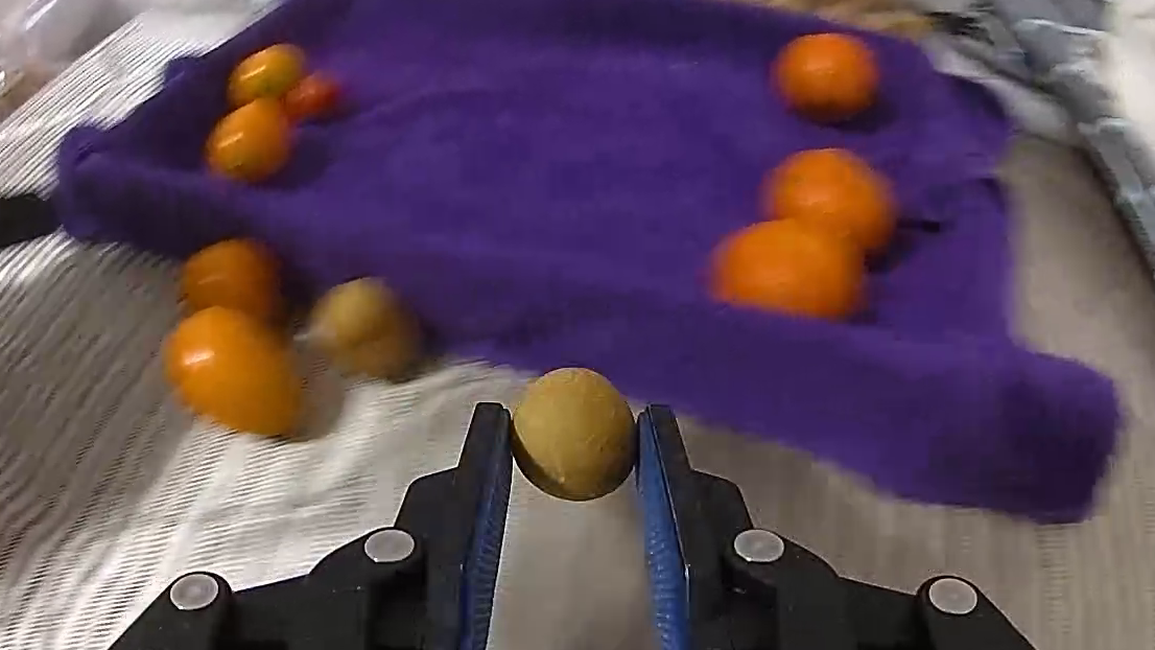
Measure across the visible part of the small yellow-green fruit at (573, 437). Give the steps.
True size ≈ 2.5 cm
Opposite edges: (573, 369), (573, 501)
Apparent size = 501 - 369 = 132 px
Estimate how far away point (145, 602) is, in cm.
12.3
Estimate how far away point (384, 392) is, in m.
0.177
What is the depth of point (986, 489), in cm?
14.2
